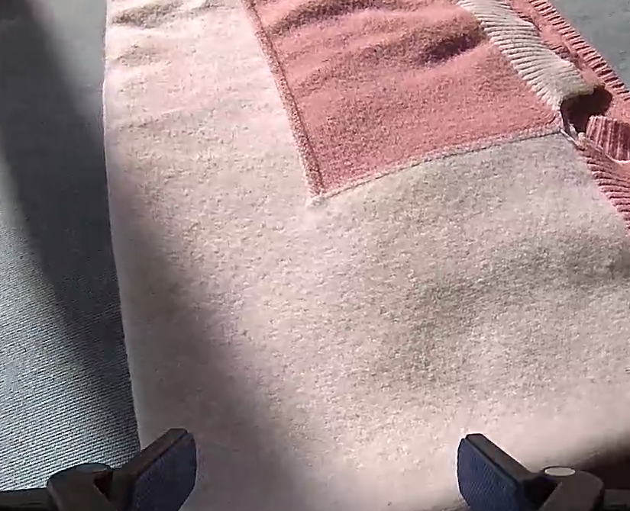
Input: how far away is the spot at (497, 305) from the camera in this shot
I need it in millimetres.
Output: Estimated at 208 mm.
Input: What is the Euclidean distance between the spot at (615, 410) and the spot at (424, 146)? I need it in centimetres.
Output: Approximately 13.6 cm.
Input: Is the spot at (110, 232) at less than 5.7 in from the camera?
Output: no
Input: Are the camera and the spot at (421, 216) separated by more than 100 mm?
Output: yes
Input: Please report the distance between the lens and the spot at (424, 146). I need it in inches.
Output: The camera is 9.7 in from the spot at (424, 146).
